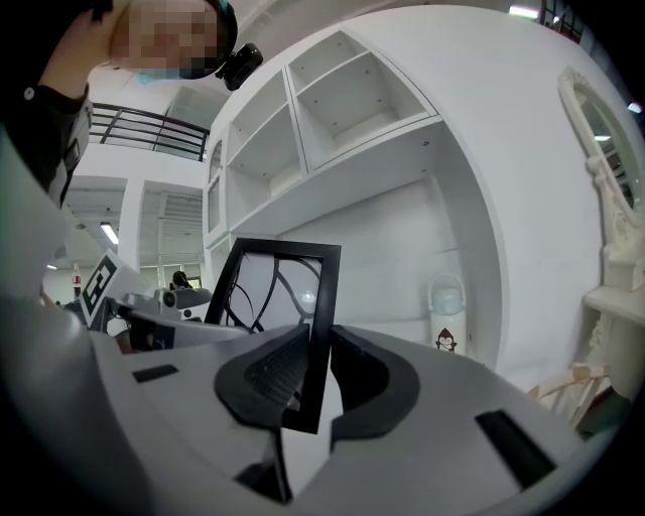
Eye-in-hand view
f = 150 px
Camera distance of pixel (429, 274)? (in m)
Approximately 0.409 m.
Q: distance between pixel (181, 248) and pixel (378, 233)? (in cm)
Roughly 572.1 cm in a straight line.
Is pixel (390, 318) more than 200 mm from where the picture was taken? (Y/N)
Y
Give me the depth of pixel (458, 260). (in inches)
It's 14.2 in away.
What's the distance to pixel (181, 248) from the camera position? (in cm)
Roughly 381.9 cm from the viewpoint.
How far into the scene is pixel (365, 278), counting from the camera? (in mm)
The camera is 525 mm from pixel (365, 278).
